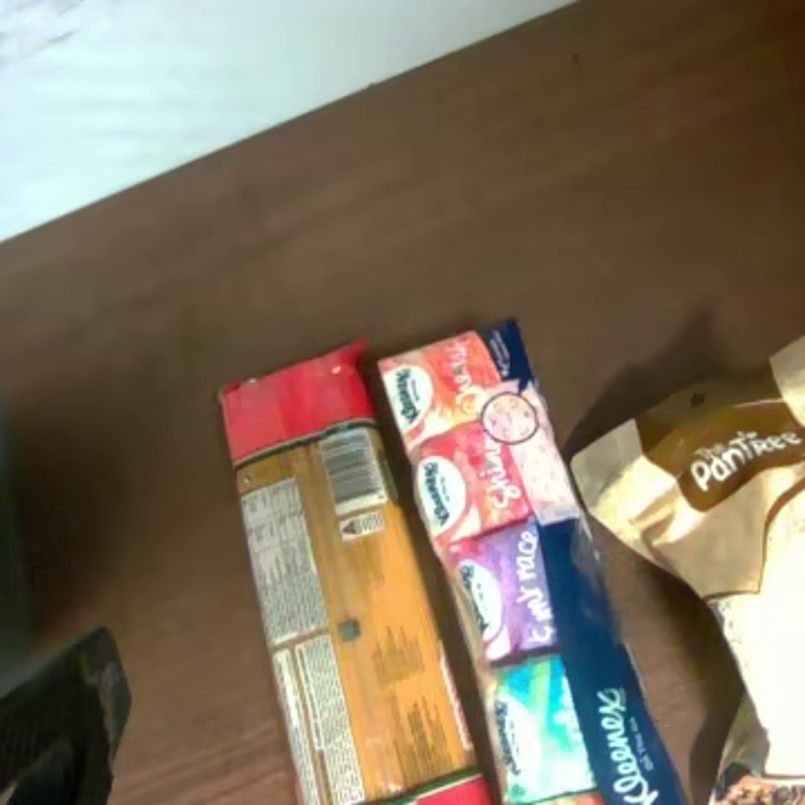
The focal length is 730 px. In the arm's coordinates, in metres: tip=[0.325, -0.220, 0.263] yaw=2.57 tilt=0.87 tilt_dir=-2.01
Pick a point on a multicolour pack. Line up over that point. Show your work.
Multicolour pack: at (578, 747)
Going straight down, the gripper lands at: (567, 714)
Gap right in the picture ≈ 0.003 m
Gap up in the picture ≈ -0.012 m
Picture right, in the arm's axes = (cos(yaw), sin(yaw)) = (cos(2.57), sin(2.57)) = (-0.841, 0.541)
Picture up, in the arm's axes = (-sin(yaw), cos(yaw)) = (-0.541, -0.841)
Move = gap right × picture right + gap up × picture up = 0.003 × (-0.841, 0.541) + (-0.012) × (-0.541, -0.841) = (0.004, 0.012) m
Target = tip + move = (0.325, -0.220) + (0.004, 0.012) = (0.329, -0.208) m
Length of the move = √(0.004² + 0.012²) = 0.013 m
Lined up to begin with (within 0.02 m)? 0.013 < 0.02, so yes
